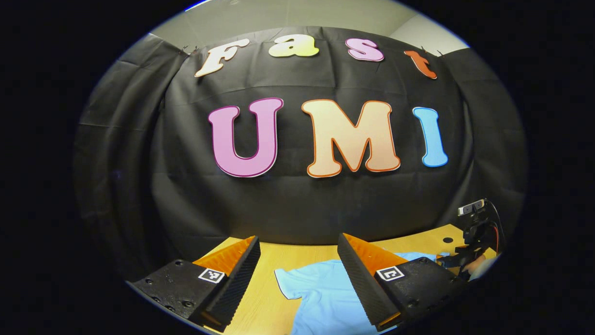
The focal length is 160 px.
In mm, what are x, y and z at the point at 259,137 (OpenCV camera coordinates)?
(-130, -114, 502)

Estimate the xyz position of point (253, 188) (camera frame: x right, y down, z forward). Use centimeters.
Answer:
(-15.5, 8.3, 52.1)

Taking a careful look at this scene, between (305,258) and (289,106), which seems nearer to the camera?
(305,258)

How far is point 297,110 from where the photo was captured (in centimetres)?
49.9

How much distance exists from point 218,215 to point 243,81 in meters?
0.650

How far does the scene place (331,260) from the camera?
40.3cm

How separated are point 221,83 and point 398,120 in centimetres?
76.6

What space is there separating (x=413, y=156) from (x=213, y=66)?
3.506ft

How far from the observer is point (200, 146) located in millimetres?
538

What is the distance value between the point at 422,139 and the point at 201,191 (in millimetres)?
914

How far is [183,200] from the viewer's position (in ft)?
1.826

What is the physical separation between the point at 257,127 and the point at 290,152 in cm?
15.3

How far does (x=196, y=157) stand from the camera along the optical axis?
21.37 inches

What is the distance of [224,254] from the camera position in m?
0.094

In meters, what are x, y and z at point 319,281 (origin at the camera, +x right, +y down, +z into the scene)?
(0.058, 0.349, 0.310)

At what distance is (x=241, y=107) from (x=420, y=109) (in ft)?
2.329

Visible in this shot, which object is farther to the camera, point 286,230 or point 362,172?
point 286,230

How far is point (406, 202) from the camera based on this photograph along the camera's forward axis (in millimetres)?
459

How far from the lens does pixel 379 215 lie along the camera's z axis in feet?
1.577

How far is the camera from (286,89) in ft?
1.683
